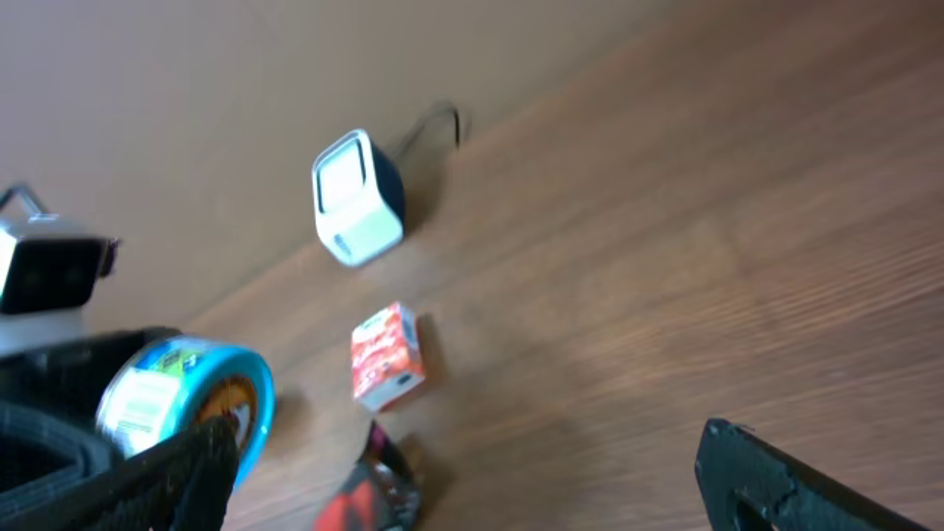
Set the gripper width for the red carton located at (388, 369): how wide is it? 0.053 meters
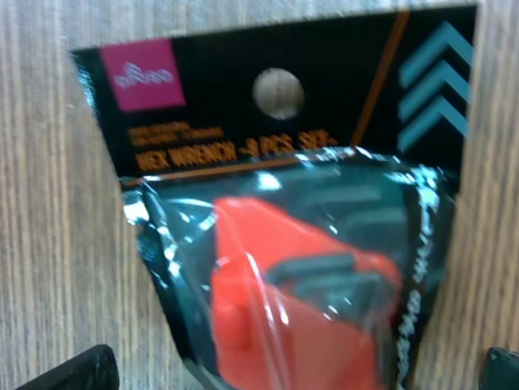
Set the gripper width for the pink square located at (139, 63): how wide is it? 0.014 meters
